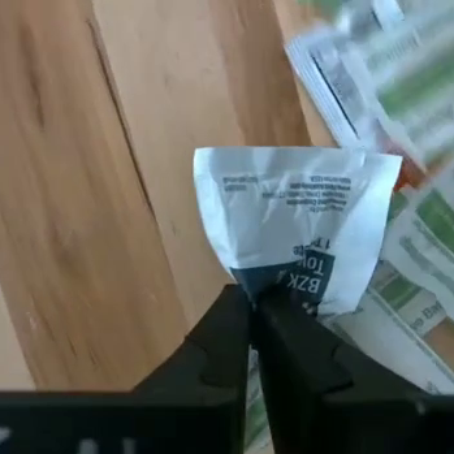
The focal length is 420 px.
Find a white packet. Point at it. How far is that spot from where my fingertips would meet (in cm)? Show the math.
Where the fingertips would meet: at (258, 311), depth ≈ 11.0 cm
White packet: at (293, 202), depth ≈ 9.8 cm
Ahead = object depth − fingertip depth = 9.8 − 11.0 = -1.2 cm
Right of the fingertips ≈ 0.7 cm
Down from the fingertips ≈ -2.7 cm
Total distance = √(ahead² + right² + down²) = √((-1.2)² + 0.7² + (-2.7)²) = 3.0 cm
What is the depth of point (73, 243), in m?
0.10
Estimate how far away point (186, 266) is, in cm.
10.6
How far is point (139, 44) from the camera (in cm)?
10.1
